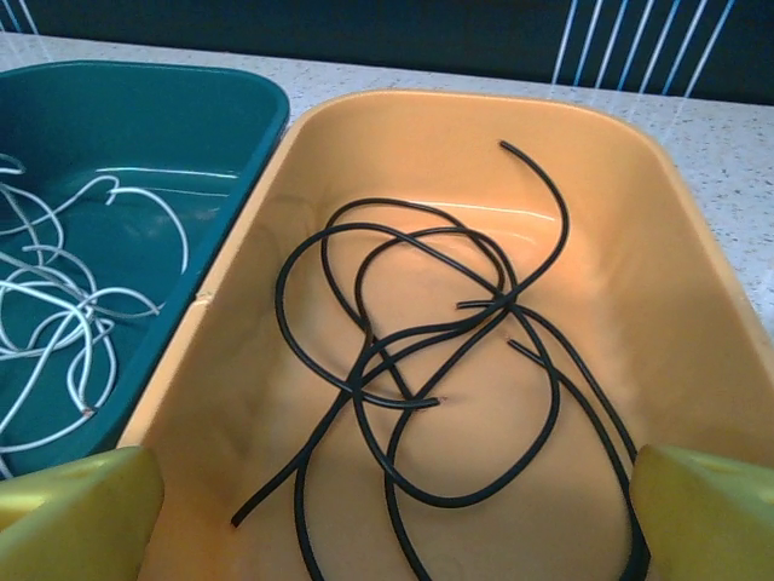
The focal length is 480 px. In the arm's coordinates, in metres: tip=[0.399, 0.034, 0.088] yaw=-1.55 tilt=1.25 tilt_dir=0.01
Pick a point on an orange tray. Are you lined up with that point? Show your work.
Orange tray: at (685, 256)
Where the gripper would land if lowered straight down: (387, 576)
Error right in the image ≈ 0.103 m
Error up in the image ≈ 0.085 m
Image right, in the arm's axes = (cos(yaw), sin(yaw)) = (cos(-1.55), sin(-1.55)) = (0.021, -1.000)
Image up, in the arm's axes = (-sin(yaw), cos(yaw)) = (1.000, 0.021)
Move = error right × image right + error up × image up = 0.103 × (0.021, -1.000) + 0.085 × (1.000, 0.021) = (0.087, -0.101) m
New position = tip + move = (0.399, 0.034) + (0.087, -0.101) = (0.486, -0.067) m
Distance to move = √(0.087² + (-0.101)²) = 0.133 m
Lined up (within 0.02 m)? 0.133 ≥ 0.02, so no
